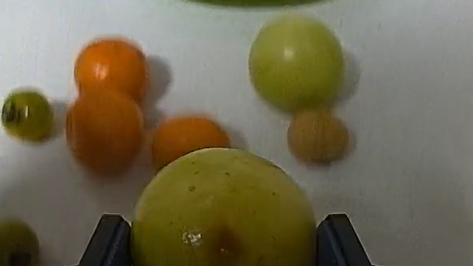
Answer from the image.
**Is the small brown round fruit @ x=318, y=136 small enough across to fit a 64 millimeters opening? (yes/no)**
Yes.

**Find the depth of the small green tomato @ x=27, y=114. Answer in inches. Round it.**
The small green tomato @ x=27, y=114 sits about 10 inches away.

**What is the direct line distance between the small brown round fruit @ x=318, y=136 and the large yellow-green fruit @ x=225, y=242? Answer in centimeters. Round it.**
13 centimeters

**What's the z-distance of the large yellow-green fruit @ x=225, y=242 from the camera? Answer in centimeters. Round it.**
The depth is 10 centimeters.

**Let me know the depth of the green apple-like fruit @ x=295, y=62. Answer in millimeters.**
Close to 238 millimeters.

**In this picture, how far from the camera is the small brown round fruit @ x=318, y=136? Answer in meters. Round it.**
0.22 meters.

